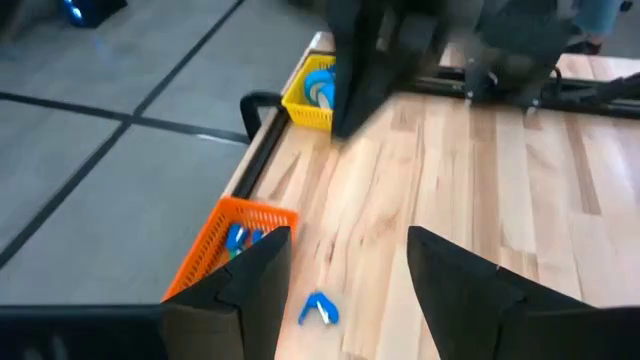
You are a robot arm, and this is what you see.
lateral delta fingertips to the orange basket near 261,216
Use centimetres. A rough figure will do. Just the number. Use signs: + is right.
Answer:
-9
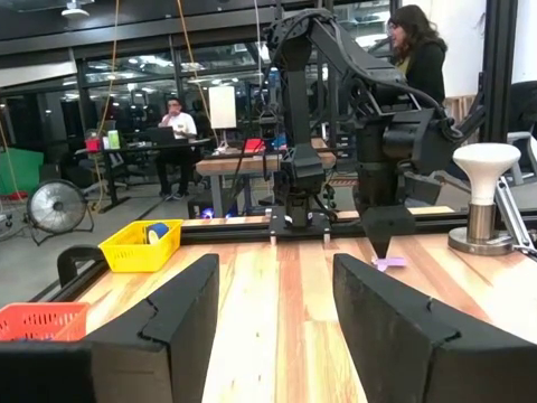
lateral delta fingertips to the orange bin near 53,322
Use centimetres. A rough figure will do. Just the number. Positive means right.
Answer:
-24
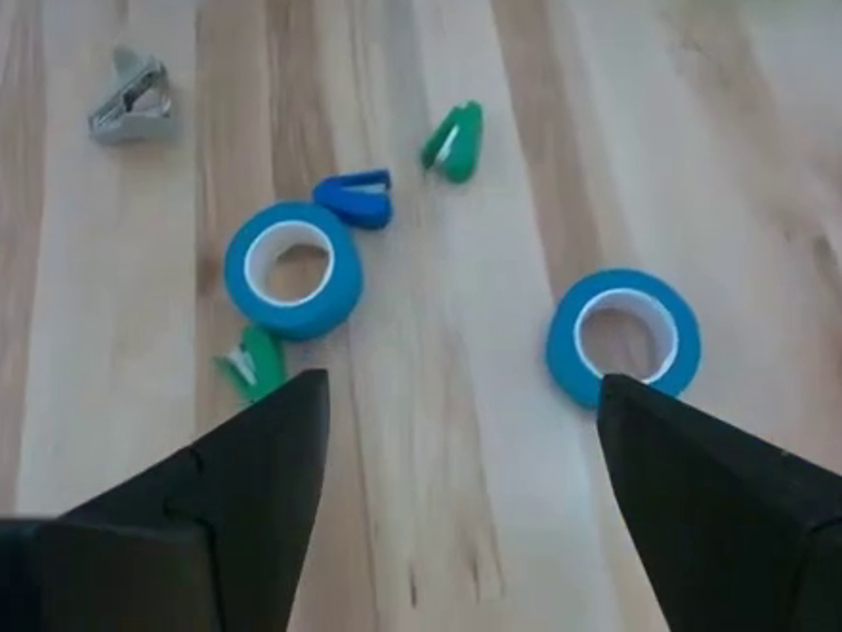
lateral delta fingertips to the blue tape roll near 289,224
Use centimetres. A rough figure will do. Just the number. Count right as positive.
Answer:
-7
